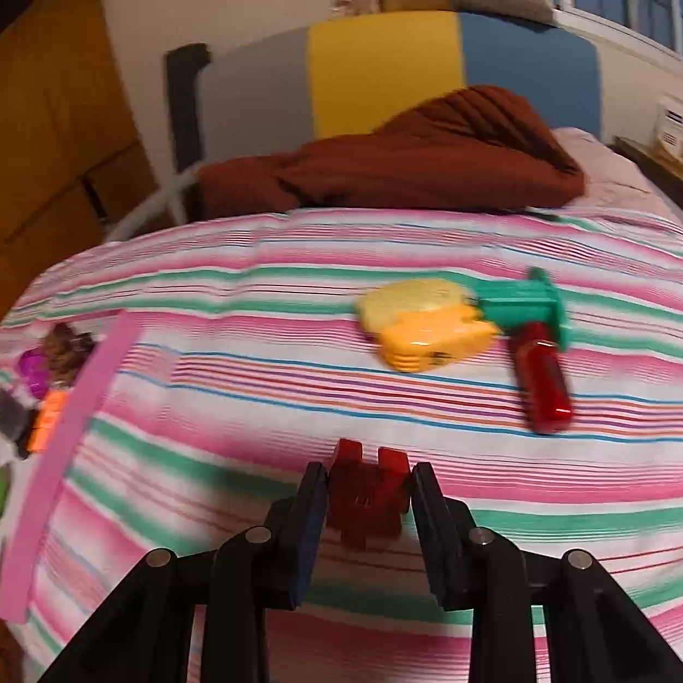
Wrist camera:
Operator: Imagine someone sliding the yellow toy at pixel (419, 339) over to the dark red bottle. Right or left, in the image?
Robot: right
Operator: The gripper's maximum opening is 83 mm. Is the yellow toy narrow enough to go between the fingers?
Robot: yes
